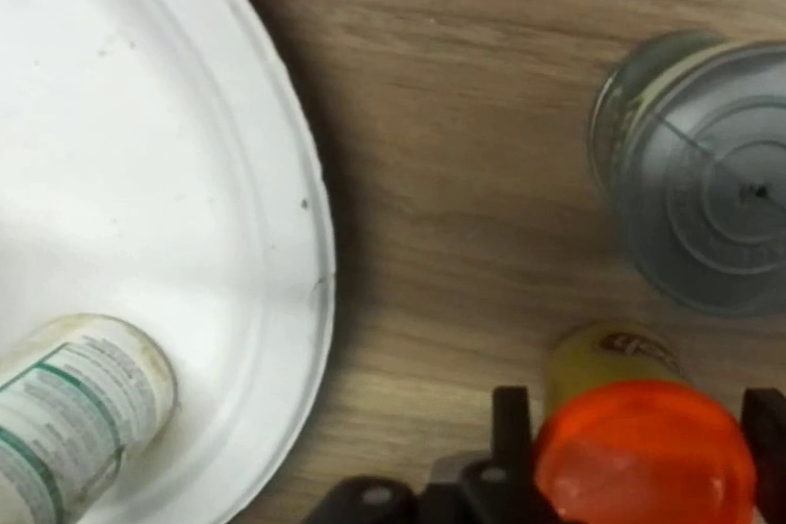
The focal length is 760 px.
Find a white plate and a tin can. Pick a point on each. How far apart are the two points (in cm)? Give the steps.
White plate: pixel (68, 73), depth ≈ 18.2 cm
Tin can: pixel (739, 128), depth ≈ 12.1 cm
Offset in the image plane ≈ 14.4 cm
Depth offset = 18.2 - 12.1 = 6.1 cm
Straight-line distance = sqrt(offset in the image plane^2 + depth offset^2) = sqrt(14.4^2 + 6.1^2) = 15.6 cm
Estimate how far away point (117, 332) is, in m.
0.202
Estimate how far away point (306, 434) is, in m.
0.222
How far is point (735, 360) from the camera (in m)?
0.208
